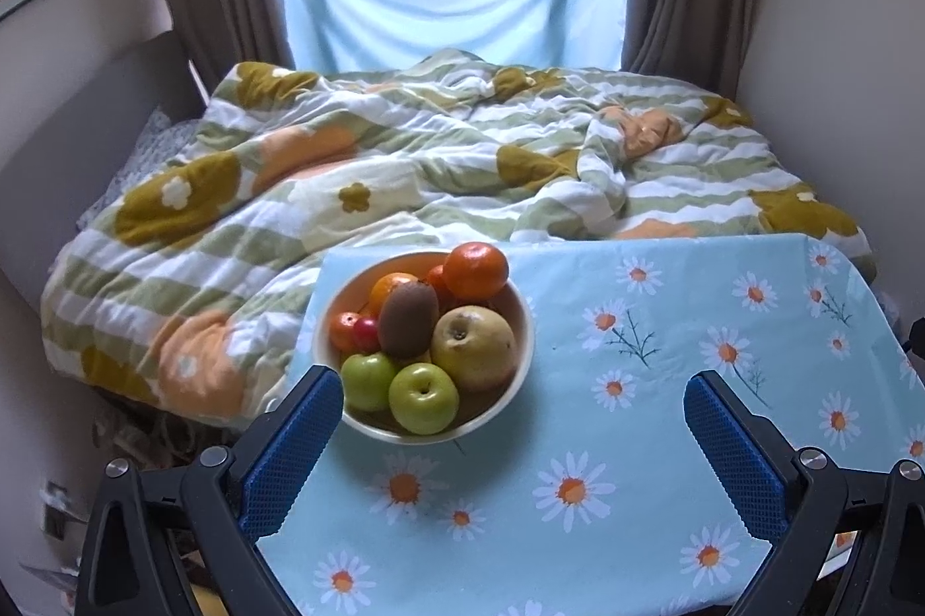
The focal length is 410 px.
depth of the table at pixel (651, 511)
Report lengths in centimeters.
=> 26.6 cm
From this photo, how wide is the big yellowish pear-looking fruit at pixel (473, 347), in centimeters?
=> 7.0 cm
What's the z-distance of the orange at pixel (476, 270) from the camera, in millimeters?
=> 343 mm
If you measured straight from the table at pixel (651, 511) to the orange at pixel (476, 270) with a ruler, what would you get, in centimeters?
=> 25.1 cm
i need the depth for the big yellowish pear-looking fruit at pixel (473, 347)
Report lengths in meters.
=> 0.301 m
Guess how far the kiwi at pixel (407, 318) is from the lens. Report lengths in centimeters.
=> 31.4 cm
